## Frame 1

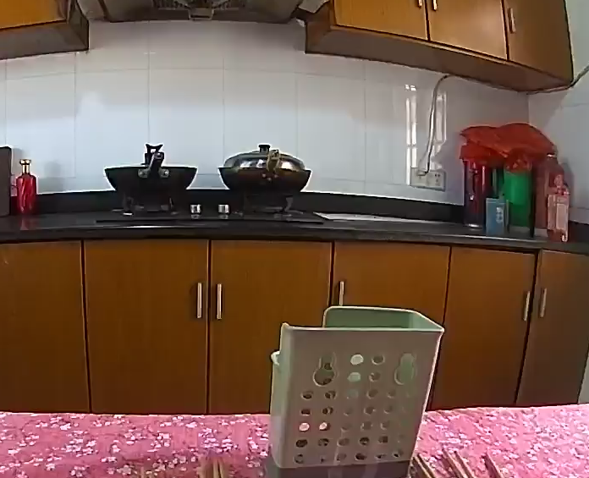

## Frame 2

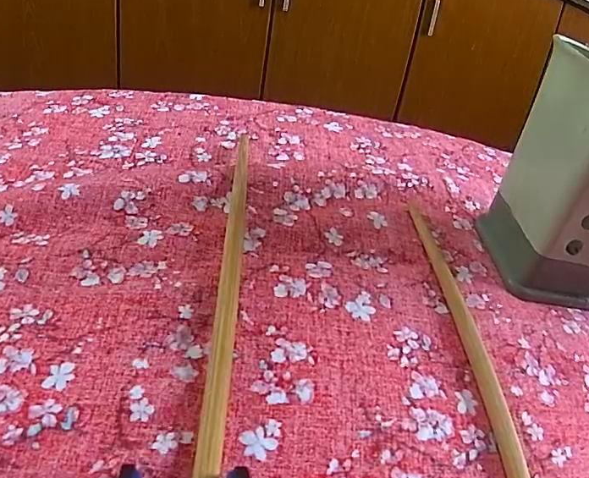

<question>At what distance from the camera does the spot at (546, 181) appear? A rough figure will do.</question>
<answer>The spot at (546, 181) sits 0.2 metres from the camera.</answer>
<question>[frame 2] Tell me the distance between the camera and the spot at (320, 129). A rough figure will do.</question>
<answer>The distance between the camera and the spot at (320, 129) comes out to 0.3 metres.</answer>
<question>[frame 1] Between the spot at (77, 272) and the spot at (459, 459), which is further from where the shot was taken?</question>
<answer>Between the spot at (459, 459) and the spot at (77, 272), the greater distance from the camera belongs to the spot at (77, 272).</answer>
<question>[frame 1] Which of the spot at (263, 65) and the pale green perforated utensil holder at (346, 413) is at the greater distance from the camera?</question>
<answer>Ranking the spot at (263, 65) and the pale green perforated utensil holder at (346, 413) by depth, the farther comes out as the spot at (263, 65).</answer>
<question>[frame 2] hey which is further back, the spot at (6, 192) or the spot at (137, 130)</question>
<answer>For the spot at (6, 192) versus the spot at (137, 130), the deeper object is the spot at (137, 130).</answer>
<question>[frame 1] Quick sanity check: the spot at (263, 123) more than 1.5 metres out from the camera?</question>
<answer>yes</answer>
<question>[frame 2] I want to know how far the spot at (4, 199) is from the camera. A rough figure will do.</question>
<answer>The distance between the camera and the spot at (4, 199) comes out to 0.2 metres.</answer>
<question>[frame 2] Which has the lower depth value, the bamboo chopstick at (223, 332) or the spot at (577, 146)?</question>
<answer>Of the bamboo chopstick at (223, 332) and the spot at (577, 146), the one in front from the camera's view is the bamboo chopstick at (223, 332).</answer>
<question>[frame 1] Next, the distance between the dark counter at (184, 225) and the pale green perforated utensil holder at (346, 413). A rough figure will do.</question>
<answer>From the dark counter at (184, 225) to the pale green perforated utensil holder at (346, 413) it is 1.2 metres.</answer>
